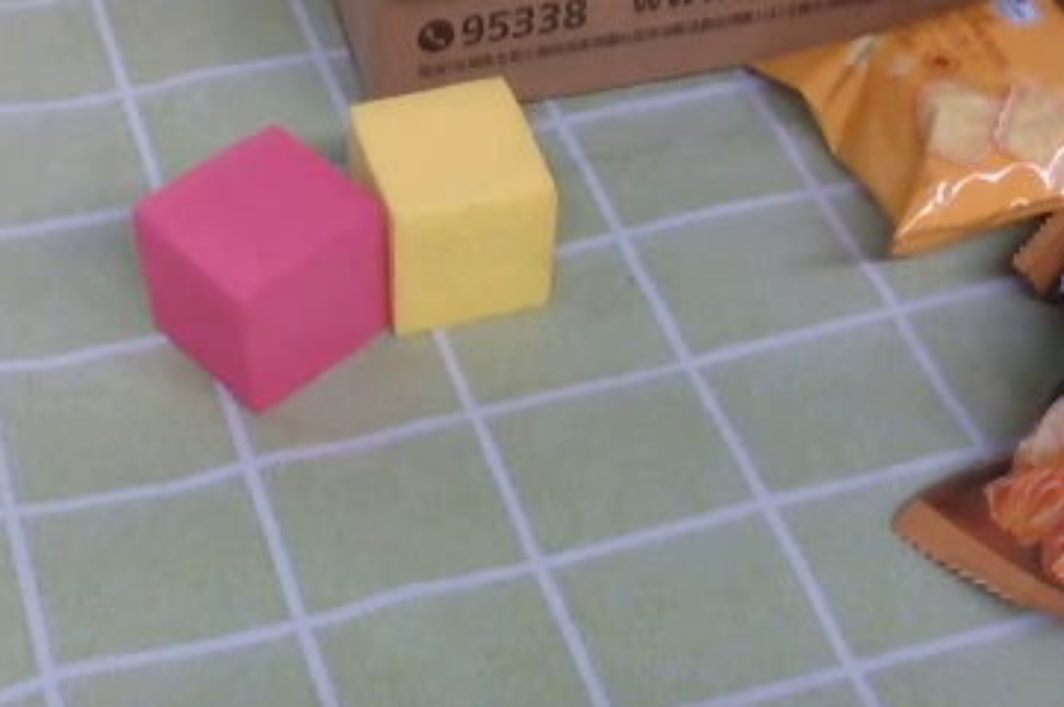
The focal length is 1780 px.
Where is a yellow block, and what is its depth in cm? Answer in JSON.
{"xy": [455, 166], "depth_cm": 37.4}
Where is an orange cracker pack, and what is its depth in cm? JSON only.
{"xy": [980, 116], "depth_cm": 40.1}
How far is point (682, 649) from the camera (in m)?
0.347
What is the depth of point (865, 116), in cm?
42.0
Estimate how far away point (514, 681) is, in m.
0.342
